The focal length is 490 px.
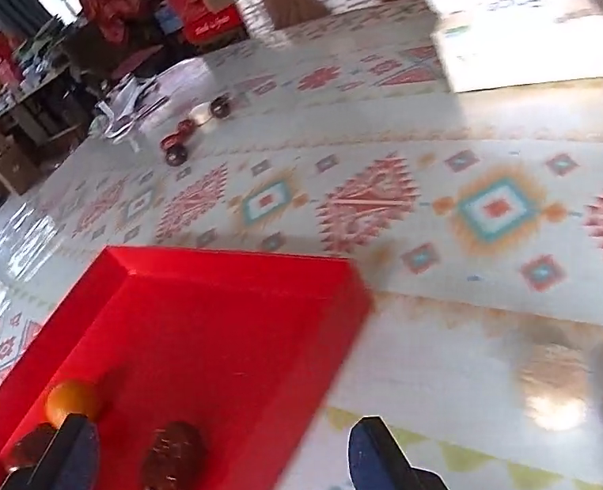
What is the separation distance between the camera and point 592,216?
0.231 meters

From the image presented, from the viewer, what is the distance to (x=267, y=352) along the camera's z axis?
0.851ft

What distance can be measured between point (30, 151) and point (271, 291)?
4510 millimetres

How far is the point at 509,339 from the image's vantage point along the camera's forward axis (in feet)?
0.675

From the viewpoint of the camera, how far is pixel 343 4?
0.852 metres

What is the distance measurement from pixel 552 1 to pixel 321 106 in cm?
24.4

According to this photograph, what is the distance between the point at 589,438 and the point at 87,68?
12.059ft

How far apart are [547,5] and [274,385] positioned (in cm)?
32.8

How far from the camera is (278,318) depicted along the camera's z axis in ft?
0.901

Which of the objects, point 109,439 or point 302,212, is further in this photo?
point 302,212

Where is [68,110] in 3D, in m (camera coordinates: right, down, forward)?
(-1.882, -1.167, 3.600)

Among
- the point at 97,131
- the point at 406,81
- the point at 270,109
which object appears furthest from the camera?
the point at 97,131

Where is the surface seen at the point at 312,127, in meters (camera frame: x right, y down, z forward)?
(0.012, -0.108, 0.438)

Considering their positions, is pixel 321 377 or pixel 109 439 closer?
pixel 321 377

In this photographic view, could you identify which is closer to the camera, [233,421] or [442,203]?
[233,421]

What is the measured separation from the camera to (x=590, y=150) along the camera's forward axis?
265 mm

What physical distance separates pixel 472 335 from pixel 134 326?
0.766 feet

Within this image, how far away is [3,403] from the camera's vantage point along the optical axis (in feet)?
0.977

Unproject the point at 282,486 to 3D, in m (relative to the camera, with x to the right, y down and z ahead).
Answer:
(-0.006, 0.108, 0.199)

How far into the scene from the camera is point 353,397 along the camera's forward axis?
221mm

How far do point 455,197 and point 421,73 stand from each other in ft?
0.623

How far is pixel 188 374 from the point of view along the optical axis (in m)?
0.273

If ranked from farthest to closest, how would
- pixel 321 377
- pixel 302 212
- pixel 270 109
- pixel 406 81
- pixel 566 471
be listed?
pixel 270 109, pixel 406 81, pixel 302 212, pixel 321 377, pixel 566 471
